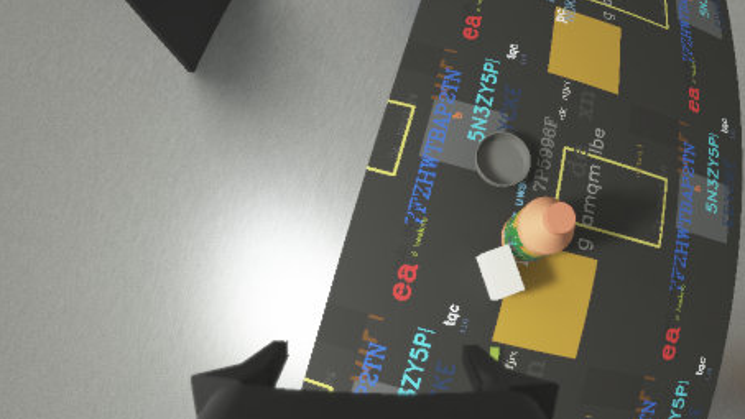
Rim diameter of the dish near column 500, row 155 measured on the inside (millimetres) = 69mm
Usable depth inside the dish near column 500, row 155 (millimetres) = 18mm
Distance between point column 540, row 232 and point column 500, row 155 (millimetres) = 162mm
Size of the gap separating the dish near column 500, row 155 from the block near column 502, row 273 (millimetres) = 74mm
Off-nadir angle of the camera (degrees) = 13°
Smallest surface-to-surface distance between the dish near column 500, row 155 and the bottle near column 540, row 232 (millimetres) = 35mm
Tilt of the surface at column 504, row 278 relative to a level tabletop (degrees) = 0°
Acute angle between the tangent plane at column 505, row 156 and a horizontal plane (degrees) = 0°
